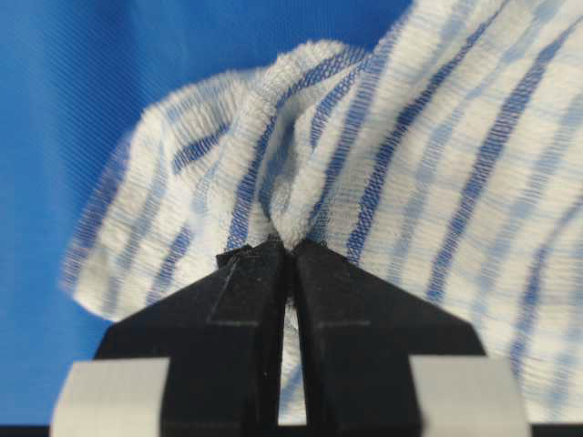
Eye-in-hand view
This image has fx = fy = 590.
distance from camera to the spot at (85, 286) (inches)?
Roughly 7.3 in.
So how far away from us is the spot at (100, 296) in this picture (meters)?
Roughly 0.186 m.
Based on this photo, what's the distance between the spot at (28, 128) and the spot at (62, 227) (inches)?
Roughly 1.3 in.
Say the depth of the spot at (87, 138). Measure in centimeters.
Roughly 18.6 cm.
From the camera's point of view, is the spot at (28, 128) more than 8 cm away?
Yes.
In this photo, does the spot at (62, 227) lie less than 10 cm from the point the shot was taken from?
No.
